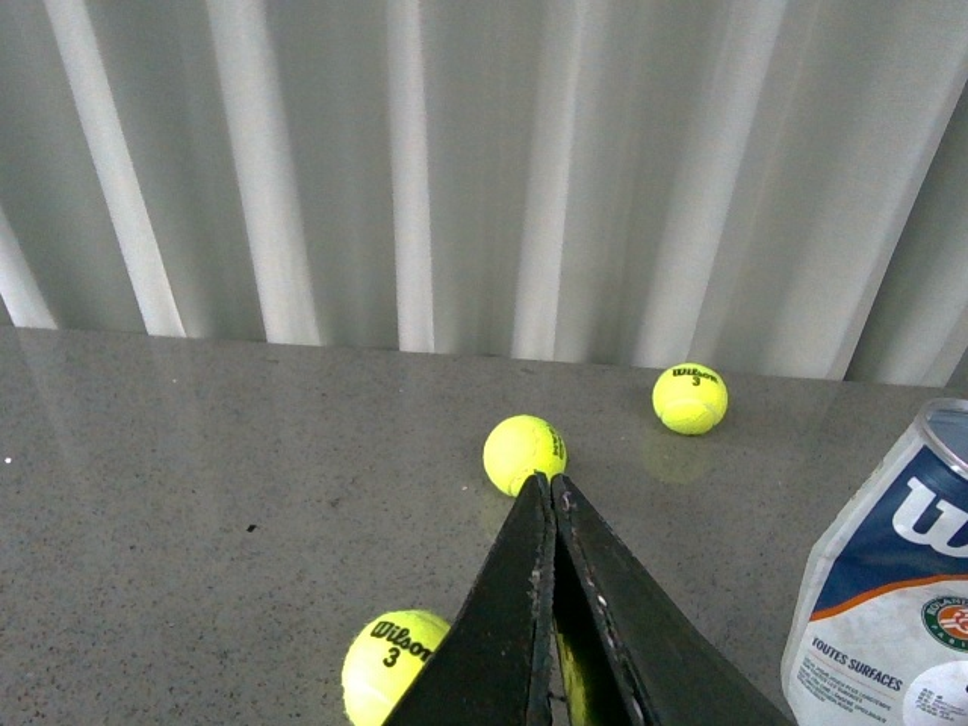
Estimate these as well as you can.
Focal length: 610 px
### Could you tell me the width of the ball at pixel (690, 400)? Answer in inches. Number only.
2.6

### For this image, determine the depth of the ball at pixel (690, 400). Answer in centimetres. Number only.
55.3

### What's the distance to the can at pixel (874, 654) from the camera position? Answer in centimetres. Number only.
28.8

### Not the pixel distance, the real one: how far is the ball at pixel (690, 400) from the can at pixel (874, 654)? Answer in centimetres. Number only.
28.7

